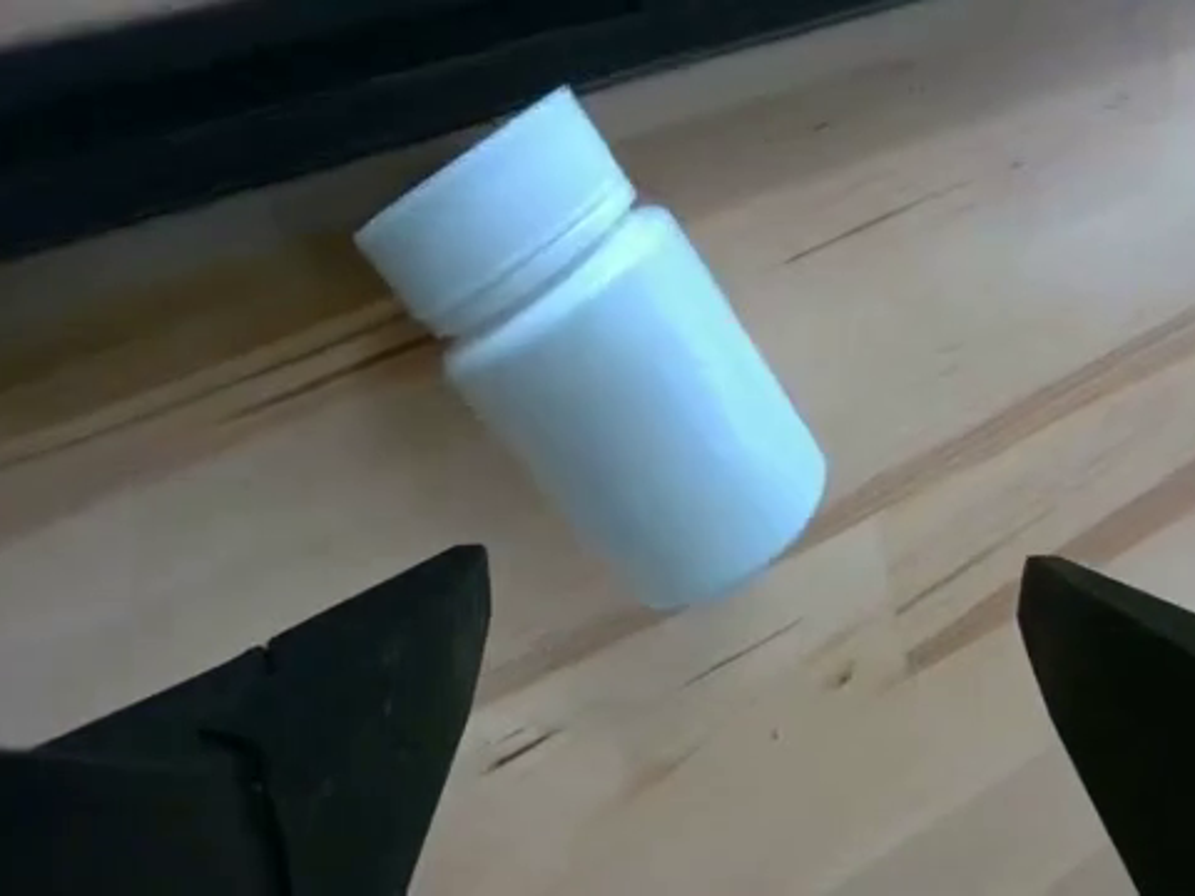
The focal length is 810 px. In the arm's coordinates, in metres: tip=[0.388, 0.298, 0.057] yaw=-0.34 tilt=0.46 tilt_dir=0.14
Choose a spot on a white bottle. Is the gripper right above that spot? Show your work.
White bottle: at (608, 372)
Where the gripper would land: (734, 576)
Gap right in the image ~ -0.018 m
Gap up in the image ~ 0.031 m
Image right, in the arm's axes = (cos(yaw), sin(yaw)) = (cos(-0.34), sin(-0.34)) = (0.943, -0.333)
Image up, in the arm's axes = (-sin(yaw), cos(yaw)) = (0.333, 0.943)
Move = gap right * image right + gap up * image up = -0.018 * (0.943, -0.333) + 0.031 * (0.333, 0.943) = (-0.007, 0.035) m
New position = tip + move = (0.388, 0.298) + (-0.007, 0.035) = (0.381, 0.333) m
Length of the move = sqrt((-0.007)**2 + 0.035**2) = 0.036 m
Lined up (within 0.02 m)? 0.036 >= 0.02, so no
